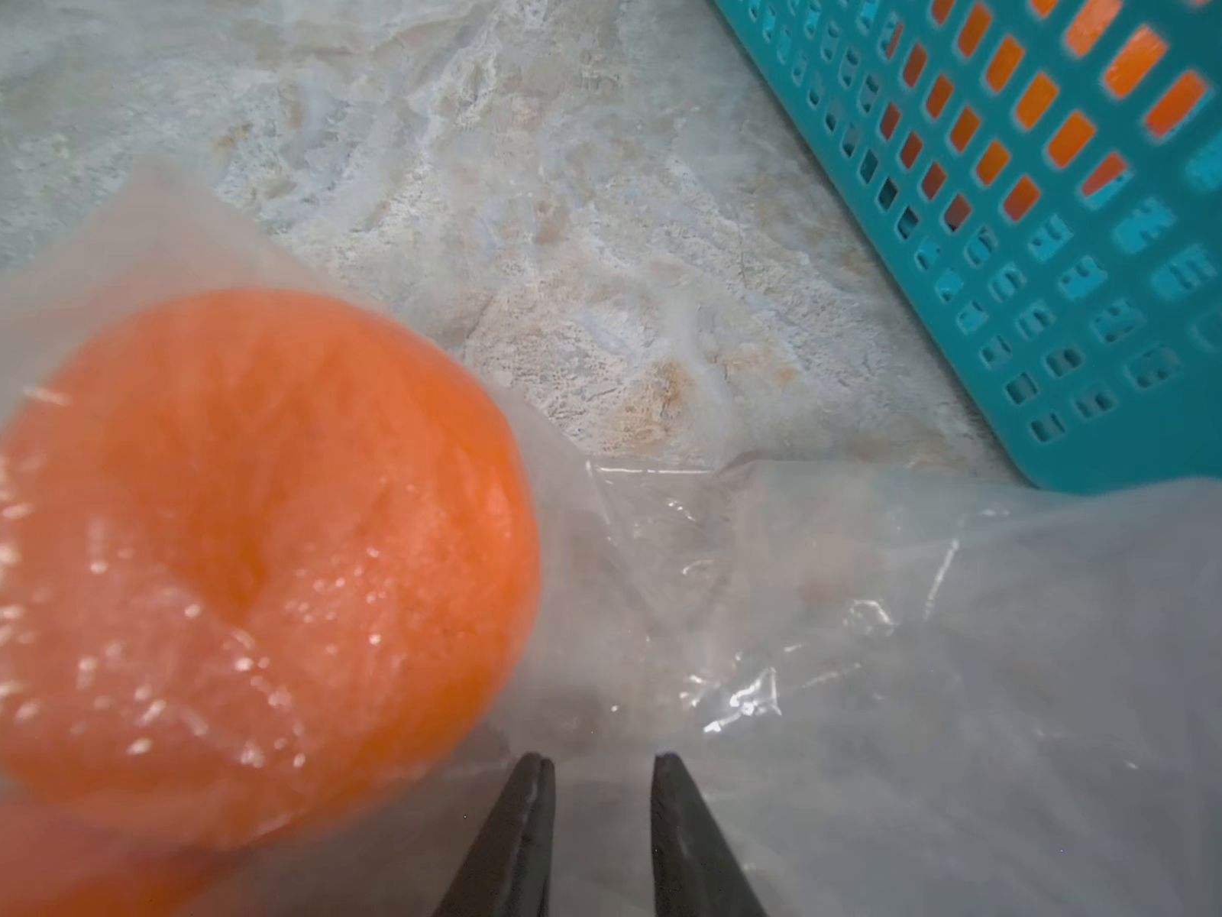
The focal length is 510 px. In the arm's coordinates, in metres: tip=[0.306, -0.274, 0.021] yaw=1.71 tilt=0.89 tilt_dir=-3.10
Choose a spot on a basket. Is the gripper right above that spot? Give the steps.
Basket: at (1087, 163)
Where the gripper would land: (594, 767)
Error right in the picture ≈ 0.089 m
Error up in the picture ≈ 0.100 m
Picture right, in the arm's axes = (cos(yaw), sin(yaw)) = (cos(1.71), sin(1.71)) = (-0.139, 0.990)
Picture up, in the arm's axes = (-sin(yaw), cos(yaw)) = (-0.990, -0.139)
Move = error right · picture right + error up · picture up = 0.089 · (-0.139, 0.990) + 0.100 · (-0.990, -0.139) = (-0.111, 0.074) m
Goal = tip + move = (0.306, -0.274) + (-0.111, 0.074) = (0.195, -0.200) m
Distance to move = √((-0.111)² + 0.074²) = 0.133 m
Lined up (within 0.02 m)? 0.133 ≥ 0.02, so no
